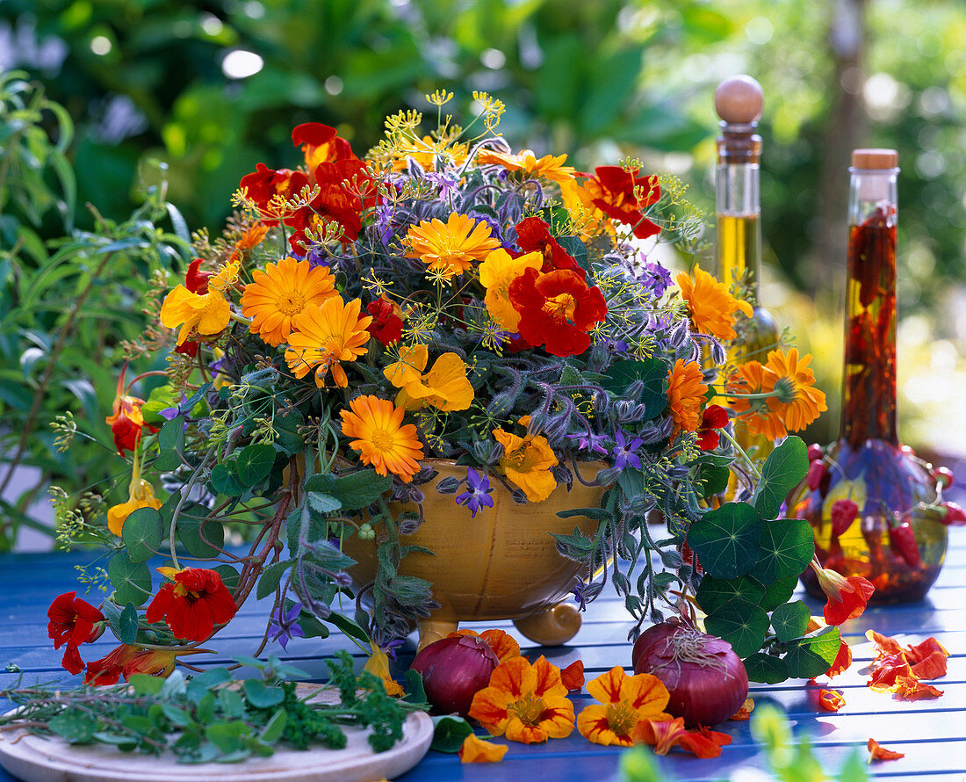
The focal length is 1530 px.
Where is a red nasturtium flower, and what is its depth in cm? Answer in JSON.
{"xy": [557, 310], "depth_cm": 83.8}
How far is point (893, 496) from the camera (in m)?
1.098
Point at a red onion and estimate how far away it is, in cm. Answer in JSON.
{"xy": [693, 672], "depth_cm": 85.9}
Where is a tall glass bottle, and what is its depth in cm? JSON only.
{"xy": [869, 451], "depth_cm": 111.5}
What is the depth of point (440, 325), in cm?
89.1
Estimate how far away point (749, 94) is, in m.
1.119
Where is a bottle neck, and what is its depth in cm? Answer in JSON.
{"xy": [870, 310], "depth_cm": 108.9}
